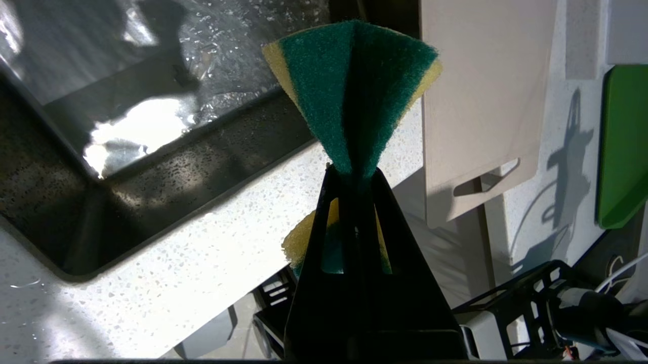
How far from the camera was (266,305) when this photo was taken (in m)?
0.888

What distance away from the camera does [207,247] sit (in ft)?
0.946

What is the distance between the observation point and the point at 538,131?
50.4 centimetres

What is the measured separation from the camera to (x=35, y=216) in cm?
25.7

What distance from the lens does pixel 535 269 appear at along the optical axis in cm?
57.1

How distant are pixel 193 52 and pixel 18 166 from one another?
239 millimetres

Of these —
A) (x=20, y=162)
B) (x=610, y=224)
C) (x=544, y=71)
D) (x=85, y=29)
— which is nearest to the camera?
(x=20, y=162)

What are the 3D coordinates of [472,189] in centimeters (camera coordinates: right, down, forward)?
(20.7, 0.6, 46.1)

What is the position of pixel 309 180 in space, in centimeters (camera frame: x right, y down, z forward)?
(-1.5, -0.5, 32.6)

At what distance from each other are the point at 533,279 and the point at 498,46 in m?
0.384

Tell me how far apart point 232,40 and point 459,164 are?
35.3 centimetres

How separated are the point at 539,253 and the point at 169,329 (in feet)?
2.080

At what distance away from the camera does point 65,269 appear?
24.9cm

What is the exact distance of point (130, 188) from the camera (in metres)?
0.396

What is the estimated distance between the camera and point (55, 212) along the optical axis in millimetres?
289

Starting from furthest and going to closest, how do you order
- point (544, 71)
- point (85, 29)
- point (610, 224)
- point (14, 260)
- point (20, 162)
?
point (610, 224) > point (544, 71) > point (85, 29) > point (20, 162) > point (14, 260)

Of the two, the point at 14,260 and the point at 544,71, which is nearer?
the point at 14,260

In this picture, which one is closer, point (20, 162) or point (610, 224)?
point (20, 162)

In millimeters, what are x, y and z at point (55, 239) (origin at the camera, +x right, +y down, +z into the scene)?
(-218, 44, 264)

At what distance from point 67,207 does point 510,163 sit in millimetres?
567

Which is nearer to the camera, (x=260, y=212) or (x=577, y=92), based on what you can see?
(x=260, y=212)

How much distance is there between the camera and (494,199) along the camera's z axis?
532 millimetres

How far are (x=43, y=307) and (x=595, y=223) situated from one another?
0.936 m
